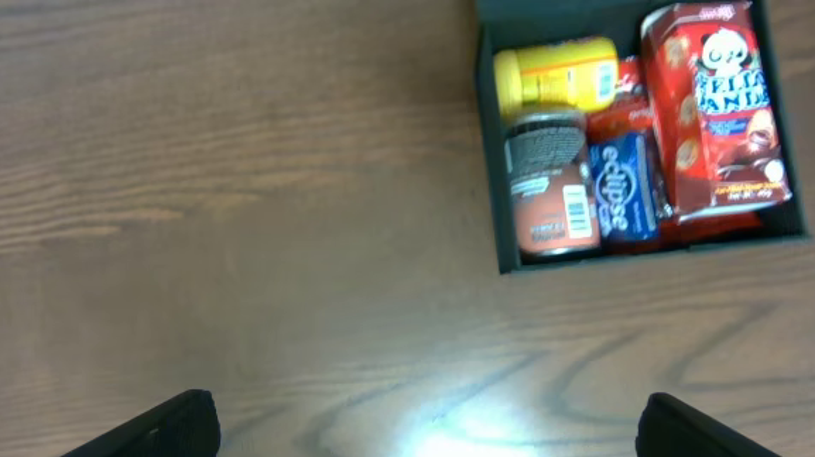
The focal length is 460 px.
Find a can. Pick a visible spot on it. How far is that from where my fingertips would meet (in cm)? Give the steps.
Where the fingertips would meet: at (419, 415), depth ≈ 9.5 cm
Can: at (551, 182), depth ≈ 32.4 cm
Ahead = object depth − fingertip depth = 32.4 − 9.5 = 22.9 cm
Right of the fingertips ≈ 9.1 cm
Down from the fingertips ≈ -8.4 cm
Distance = √(ahead² + right² + down²) = √(22.9² + 9.1² + (-8.4)²) = 26.0 cm
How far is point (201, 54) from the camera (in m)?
0.42
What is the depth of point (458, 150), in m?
0.40
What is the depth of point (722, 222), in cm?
33.6
